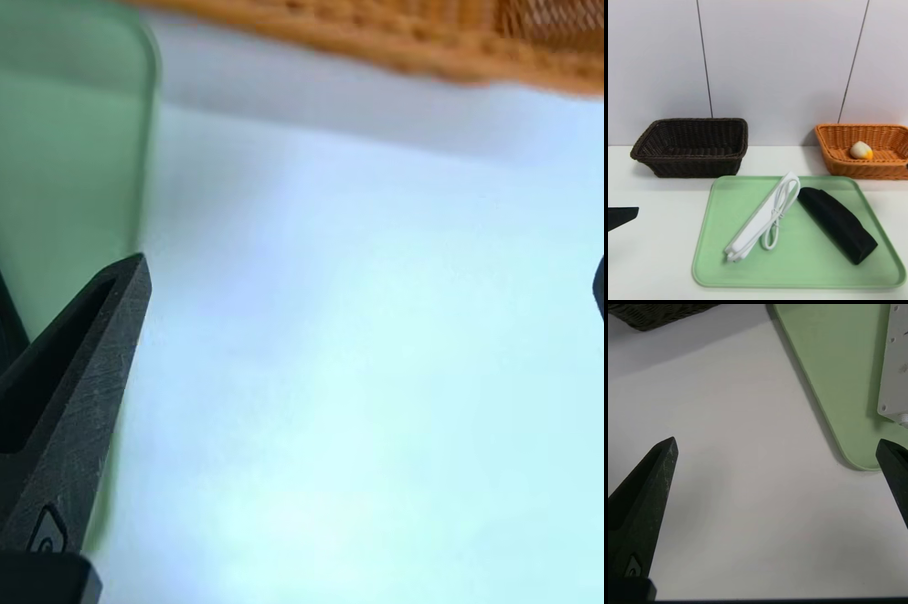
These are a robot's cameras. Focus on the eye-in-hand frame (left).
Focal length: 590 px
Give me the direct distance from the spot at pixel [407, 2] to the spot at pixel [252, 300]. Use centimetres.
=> 17.9 centimetres
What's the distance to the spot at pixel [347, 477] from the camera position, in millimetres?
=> 305 millimetres
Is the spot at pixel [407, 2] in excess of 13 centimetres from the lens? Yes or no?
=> Yes
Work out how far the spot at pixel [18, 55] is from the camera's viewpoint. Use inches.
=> 10.7 inches
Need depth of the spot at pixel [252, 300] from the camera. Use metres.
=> 0.296 metres
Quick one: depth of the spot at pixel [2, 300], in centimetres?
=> 25.4 centimetres
